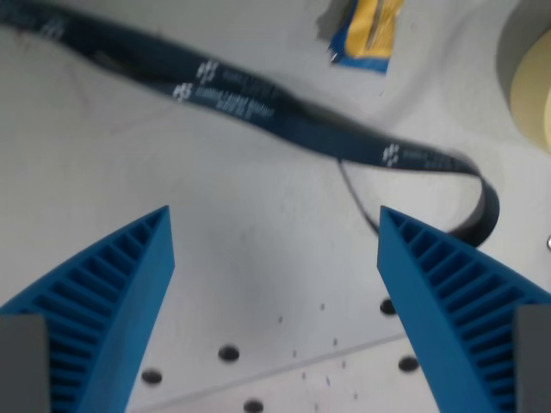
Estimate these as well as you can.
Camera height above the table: 35.6 cm
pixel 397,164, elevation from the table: 1.6 cm
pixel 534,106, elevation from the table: 3.3 cm
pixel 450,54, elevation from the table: 0.0 cm
